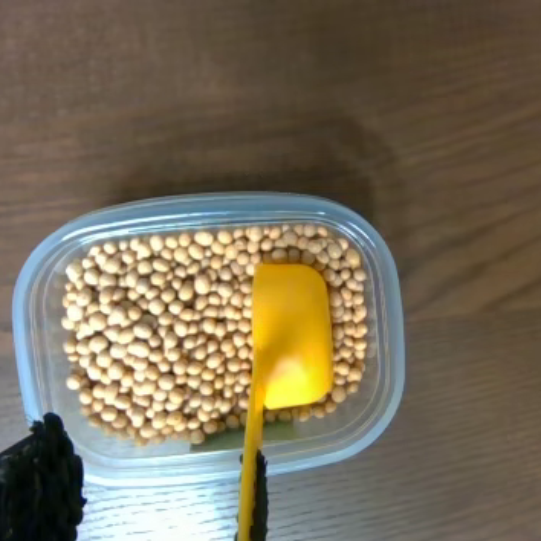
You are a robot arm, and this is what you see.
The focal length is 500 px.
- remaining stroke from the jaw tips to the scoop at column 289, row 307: 114 mm
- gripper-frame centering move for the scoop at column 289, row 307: left by 8 mm, down by 30 mm
